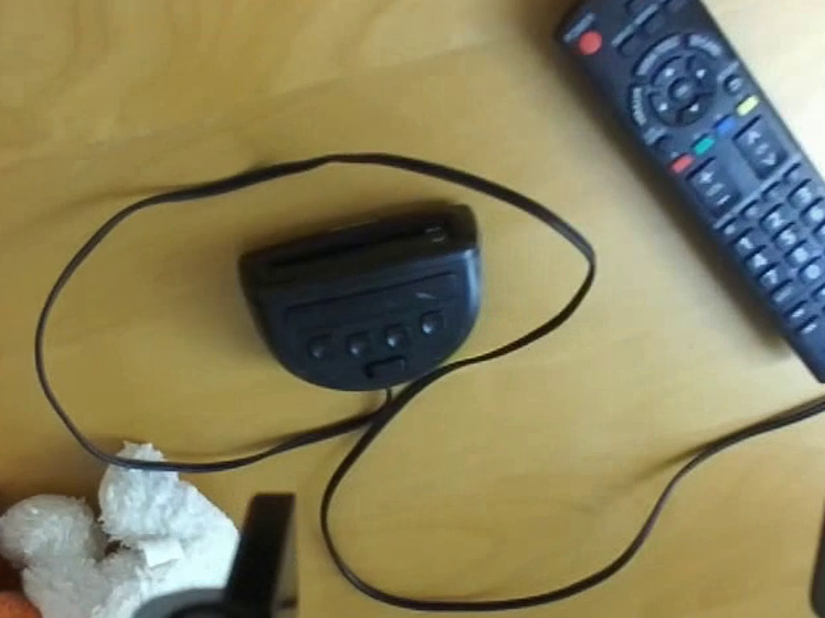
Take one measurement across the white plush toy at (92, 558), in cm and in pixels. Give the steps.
Real span ~ 8.4 cm
Endpoints: (27, 596), (202, 497)
Apparent span = sqrt((202 - 27)**2 + (596 - 497)**2) = 201 px
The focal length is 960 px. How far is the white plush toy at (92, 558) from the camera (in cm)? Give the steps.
Distance = focal length * real span / apparent span = 960 * 8.4 / 201 = 40.1 cm
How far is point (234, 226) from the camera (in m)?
0.397
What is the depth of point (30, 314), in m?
0.404
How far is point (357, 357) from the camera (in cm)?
38.9
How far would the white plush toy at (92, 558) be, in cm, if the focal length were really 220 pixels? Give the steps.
Distance = focal length * real span / apparent span = 220 * 8.4 / 201 = 9.2 cm
